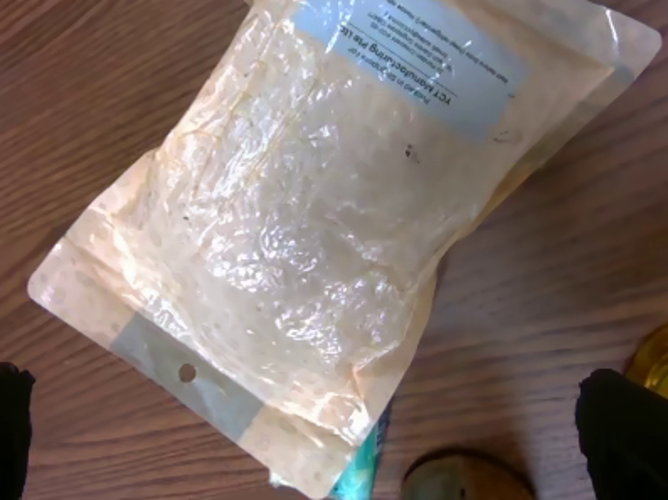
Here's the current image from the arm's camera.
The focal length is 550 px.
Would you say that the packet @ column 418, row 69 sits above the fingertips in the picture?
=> yes
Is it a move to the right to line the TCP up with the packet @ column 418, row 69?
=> yes
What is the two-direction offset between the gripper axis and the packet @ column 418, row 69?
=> 1.3 inches right / 1.3 inches up
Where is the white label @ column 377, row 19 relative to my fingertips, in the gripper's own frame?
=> 0.8 inches right / 1.9 inches up / 4.7 inches forward
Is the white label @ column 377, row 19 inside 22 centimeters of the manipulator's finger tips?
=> yes
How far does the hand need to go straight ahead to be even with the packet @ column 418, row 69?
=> 4.6 inches
